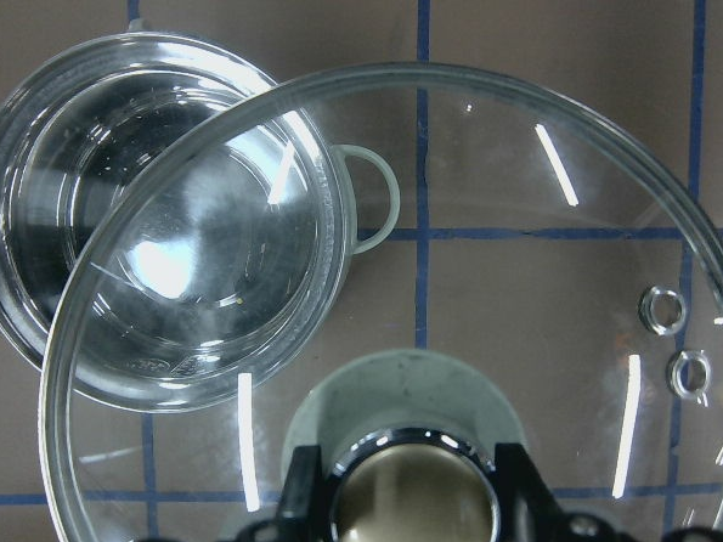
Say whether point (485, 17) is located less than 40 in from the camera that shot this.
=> Yes.
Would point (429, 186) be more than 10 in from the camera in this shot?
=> Yes.
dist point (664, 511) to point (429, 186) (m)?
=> 0.371
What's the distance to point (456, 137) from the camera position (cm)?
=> 48.2
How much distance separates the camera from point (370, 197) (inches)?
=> 19.0
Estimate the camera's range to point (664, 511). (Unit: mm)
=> 519
